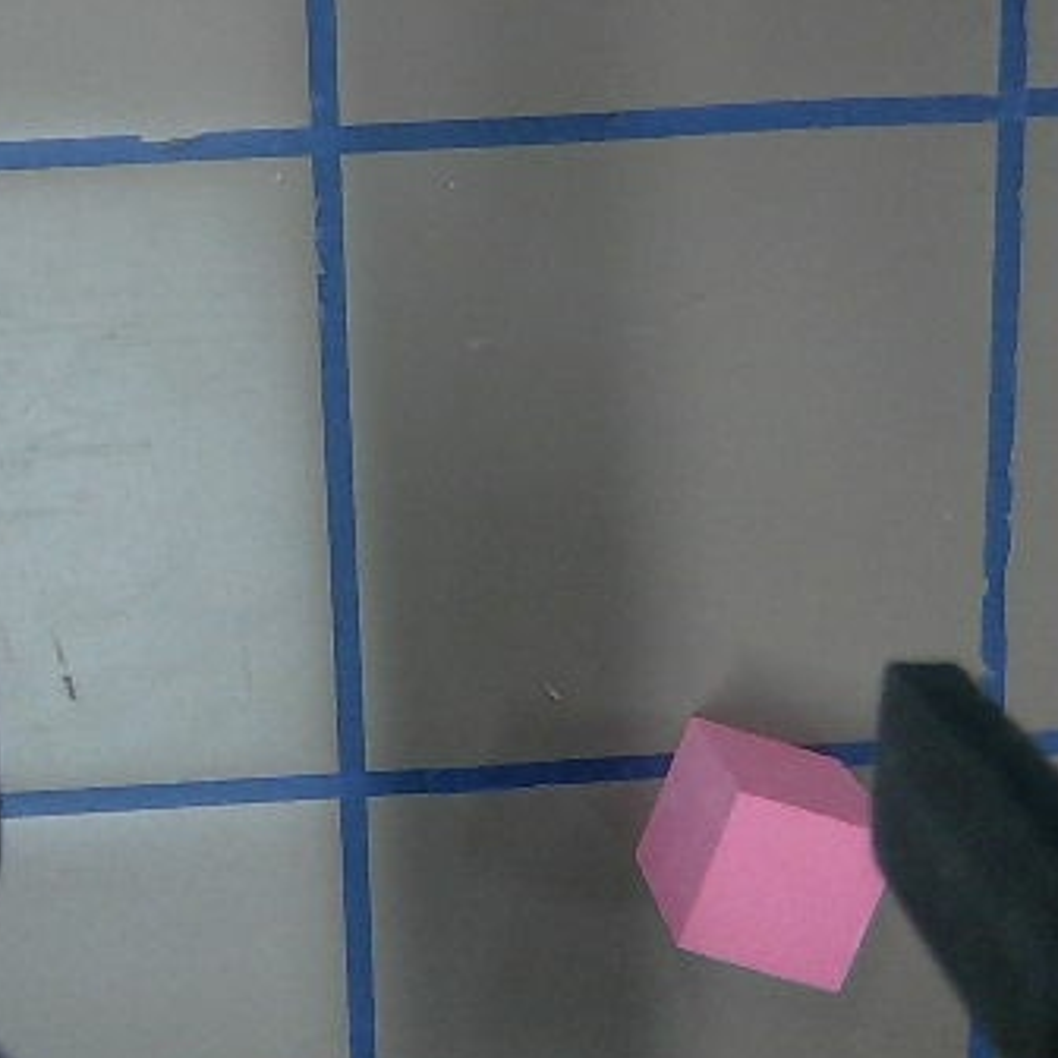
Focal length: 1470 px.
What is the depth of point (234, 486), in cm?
52.6
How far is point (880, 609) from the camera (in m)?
0.540
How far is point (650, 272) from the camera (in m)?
0.517
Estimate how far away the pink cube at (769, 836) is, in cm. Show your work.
Real size ≈ 7.7 cm
Opposite edges: (733, 960), (796, 749)
Apparent size = √((796 − 733)² + (960 − 749)²) = 220 px
Distance = focal length × real size / apparent size = 1470 × 7.7 / 220 = 51.5 cm
